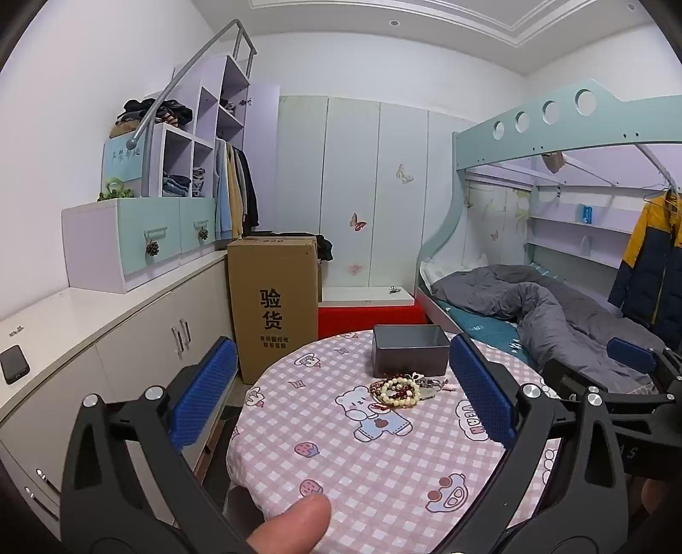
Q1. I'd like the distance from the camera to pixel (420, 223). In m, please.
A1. The camera is 1.970 metres from pixel (420, 223).

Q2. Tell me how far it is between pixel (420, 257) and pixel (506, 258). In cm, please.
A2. Around 88.1 centimetres, point to point.

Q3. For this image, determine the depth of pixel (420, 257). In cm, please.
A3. 201.4 centimetres.

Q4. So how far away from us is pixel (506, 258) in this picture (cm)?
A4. It's 207.1 centimetres away.

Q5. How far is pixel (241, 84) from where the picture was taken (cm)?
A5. Maybe 149.6 centimetres.

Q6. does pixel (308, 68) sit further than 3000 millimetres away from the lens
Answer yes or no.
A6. no

